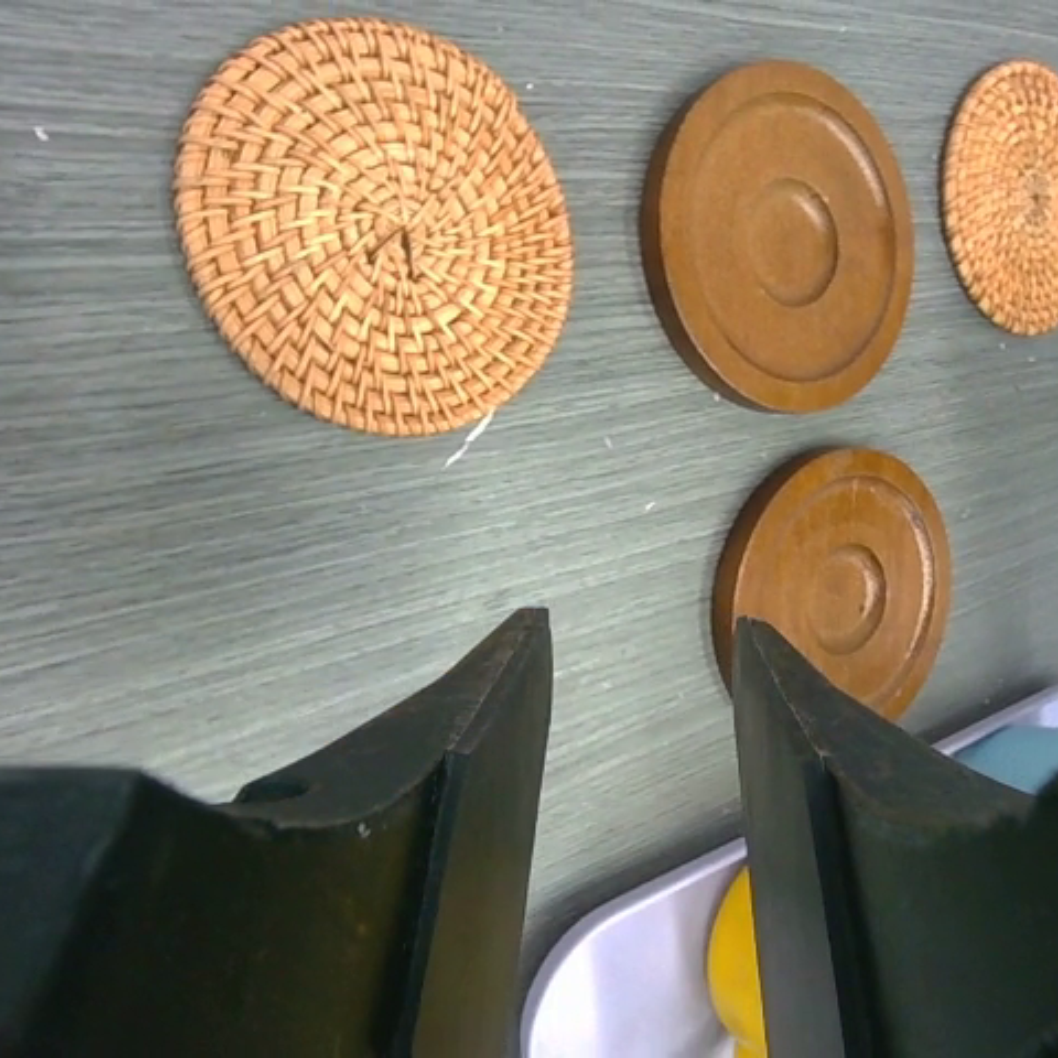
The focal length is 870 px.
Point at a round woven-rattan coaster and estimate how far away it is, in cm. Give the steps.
Pixel: (373, 210)
Edges: (202, 295), (546, 158)
Apparent span = √((546 − 202)² + (295 − 158)²) = 370 px
Real span ≈ 9.5 cm
Depth = focal length × real span ÷ apparent span = 870 × 9.5 ÷ 370 = 22.3 cm
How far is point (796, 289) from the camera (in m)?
0.284
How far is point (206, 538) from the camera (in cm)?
20.0
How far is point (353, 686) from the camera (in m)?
0.222
